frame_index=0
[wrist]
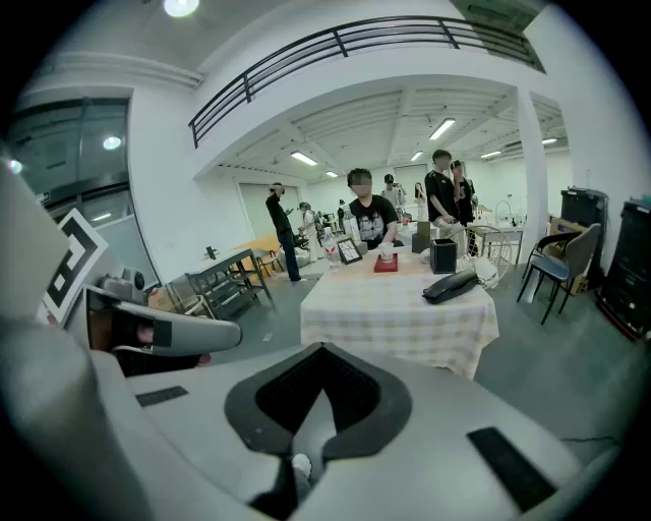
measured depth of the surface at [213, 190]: 258 cm
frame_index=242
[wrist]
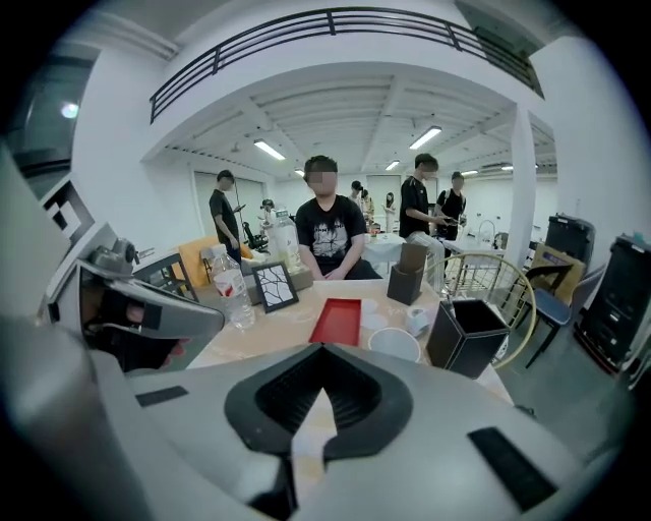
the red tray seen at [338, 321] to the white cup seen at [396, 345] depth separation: 16 cm
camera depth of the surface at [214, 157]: 266 cm
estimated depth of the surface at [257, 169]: 413 cm
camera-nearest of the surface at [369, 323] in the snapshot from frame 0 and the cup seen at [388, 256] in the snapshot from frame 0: the surface at [369, 323] in the snapshot from frame 0
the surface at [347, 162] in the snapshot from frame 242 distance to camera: 448 cm
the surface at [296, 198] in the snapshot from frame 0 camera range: 514 cm
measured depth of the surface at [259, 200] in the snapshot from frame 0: 386 cm
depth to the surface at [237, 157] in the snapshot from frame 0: 257 cm
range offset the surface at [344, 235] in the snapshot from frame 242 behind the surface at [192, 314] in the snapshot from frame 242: 87 cm
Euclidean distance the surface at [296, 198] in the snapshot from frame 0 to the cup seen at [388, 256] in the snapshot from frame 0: 516 cm
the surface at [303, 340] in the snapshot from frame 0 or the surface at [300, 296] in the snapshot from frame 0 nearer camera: the surface at [303, 340] in the snapshot from frame 0
